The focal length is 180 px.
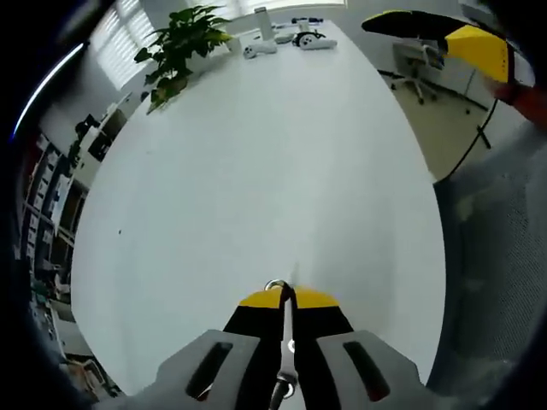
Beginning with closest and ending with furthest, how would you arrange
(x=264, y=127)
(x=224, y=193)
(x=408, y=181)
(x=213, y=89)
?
(x=408, y=181), (x=224, y=193), (x=264, y=127), (x=213, y=89)

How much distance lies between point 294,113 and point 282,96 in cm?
7.3

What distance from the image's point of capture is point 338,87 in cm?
31.7

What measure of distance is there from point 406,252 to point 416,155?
15.3cm

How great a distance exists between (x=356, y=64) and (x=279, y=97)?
0.282m

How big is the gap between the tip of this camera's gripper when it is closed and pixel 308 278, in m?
0.072

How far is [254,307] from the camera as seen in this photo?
0.271 ft

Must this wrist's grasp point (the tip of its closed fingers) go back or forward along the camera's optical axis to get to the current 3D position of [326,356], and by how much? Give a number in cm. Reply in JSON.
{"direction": "back", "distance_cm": 7.7}

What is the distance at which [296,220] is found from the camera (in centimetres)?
21.5

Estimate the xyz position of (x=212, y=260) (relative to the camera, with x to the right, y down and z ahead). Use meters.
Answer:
(-0.096, 0.067, 0.214)

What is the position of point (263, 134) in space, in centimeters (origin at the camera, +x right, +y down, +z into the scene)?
(-3.8, -12.6, 28.8)

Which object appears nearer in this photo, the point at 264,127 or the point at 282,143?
the point at 282,143

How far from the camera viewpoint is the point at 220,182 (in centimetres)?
26.3

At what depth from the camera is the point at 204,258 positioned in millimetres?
218

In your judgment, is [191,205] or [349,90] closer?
[191,205]

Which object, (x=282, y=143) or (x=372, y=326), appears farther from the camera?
(x=282, y=143)

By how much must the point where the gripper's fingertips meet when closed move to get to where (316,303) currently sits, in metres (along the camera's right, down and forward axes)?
(0.019, -0.001, -0.040)

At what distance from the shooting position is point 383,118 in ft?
0.850

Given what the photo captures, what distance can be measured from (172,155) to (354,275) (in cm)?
40.6

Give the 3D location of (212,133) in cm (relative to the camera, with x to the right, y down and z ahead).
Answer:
(-14.9, -15.1, 32.2)

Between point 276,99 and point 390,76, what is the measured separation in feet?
6.821

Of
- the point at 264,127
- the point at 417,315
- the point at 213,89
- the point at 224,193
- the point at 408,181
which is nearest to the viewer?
the point at 417,315

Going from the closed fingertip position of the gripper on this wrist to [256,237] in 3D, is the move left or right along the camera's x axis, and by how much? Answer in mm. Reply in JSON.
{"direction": "left", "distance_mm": 33}

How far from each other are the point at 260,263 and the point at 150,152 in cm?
42.5

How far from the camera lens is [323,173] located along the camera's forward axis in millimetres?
234

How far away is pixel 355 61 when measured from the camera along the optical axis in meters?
0.377

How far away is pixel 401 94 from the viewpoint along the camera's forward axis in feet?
4.291
